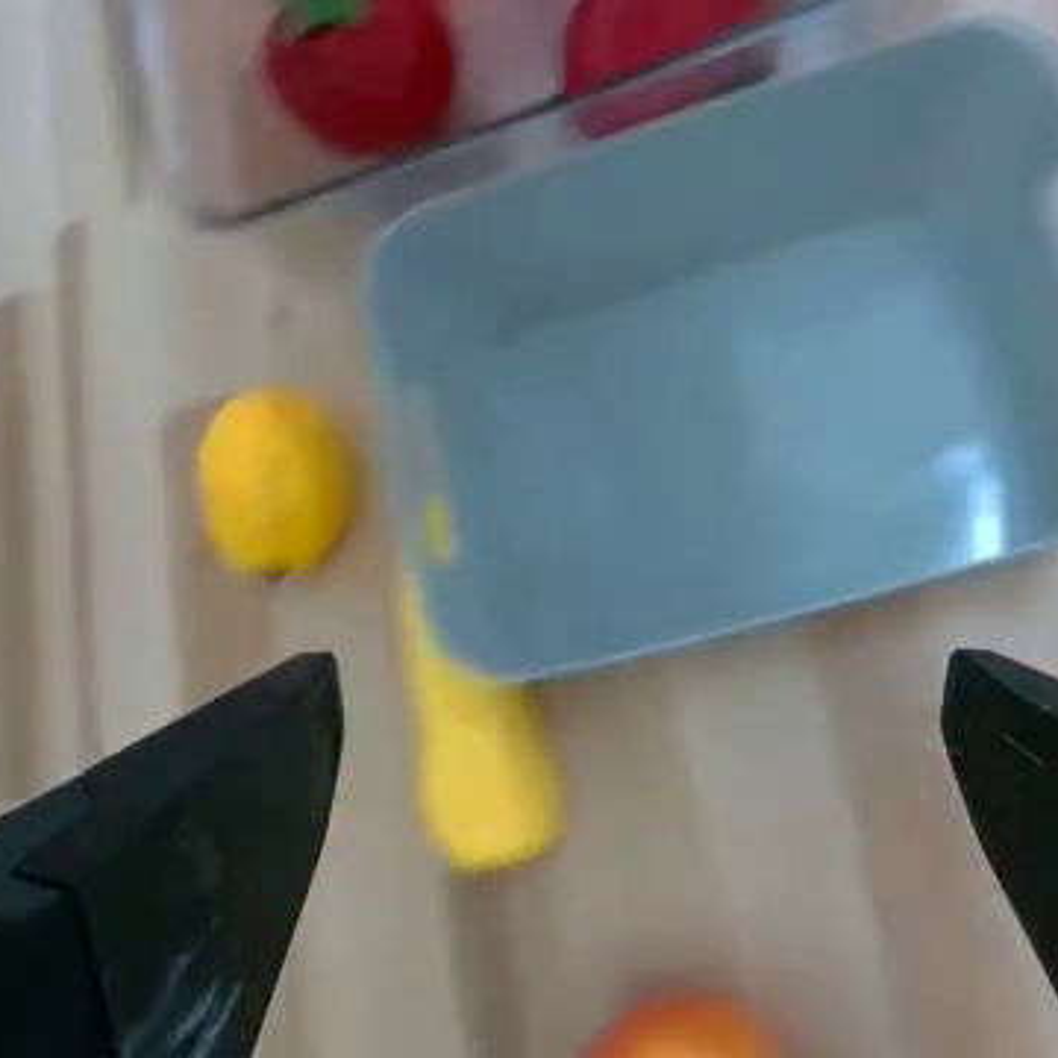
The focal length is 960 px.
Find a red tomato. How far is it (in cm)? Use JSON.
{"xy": [357, 54], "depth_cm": 31.4}
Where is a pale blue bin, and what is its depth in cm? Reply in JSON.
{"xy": [789, 348], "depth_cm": 31.7}
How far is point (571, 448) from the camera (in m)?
0.327
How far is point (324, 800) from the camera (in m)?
0.101
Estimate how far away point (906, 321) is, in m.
0.309
